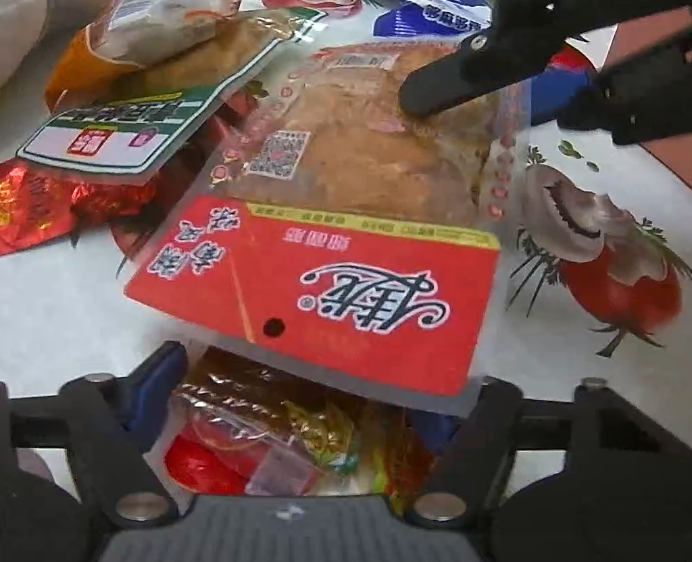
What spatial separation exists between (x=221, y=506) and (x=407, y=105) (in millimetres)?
130

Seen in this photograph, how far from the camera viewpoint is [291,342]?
0.12 m

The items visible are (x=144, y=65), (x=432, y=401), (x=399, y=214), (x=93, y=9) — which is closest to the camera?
(x=432, y=401)

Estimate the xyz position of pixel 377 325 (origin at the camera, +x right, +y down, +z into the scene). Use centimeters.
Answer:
(0.7, 1.0, 11.3)

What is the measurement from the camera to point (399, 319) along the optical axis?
0.368 feet

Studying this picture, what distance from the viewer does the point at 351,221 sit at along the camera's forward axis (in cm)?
13.6

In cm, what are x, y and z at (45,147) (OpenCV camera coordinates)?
(-12.7, -5.5, 18.1)

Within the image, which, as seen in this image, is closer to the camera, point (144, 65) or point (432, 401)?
point (432, 401)

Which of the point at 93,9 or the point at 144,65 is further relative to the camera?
the point at 93,9

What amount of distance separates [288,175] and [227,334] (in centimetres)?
5.8

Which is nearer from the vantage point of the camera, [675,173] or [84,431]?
[84,431]

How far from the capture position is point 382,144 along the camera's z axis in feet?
0.50

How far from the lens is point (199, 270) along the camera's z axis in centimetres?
13.6

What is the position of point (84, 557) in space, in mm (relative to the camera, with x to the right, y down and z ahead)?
(-30, 34, 48)

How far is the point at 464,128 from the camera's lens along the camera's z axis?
153 millimetres

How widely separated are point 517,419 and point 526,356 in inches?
3.45

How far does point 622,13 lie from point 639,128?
0.06 metres

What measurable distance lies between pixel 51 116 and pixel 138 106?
55 millimetres

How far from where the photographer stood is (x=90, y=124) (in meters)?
0.19

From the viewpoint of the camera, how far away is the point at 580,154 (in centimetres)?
24.1

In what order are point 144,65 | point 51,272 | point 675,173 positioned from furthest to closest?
point 675,173 > point 144,65 > point 51,272

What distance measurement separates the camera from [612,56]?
0.24 meters

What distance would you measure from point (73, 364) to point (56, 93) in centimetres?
13.6
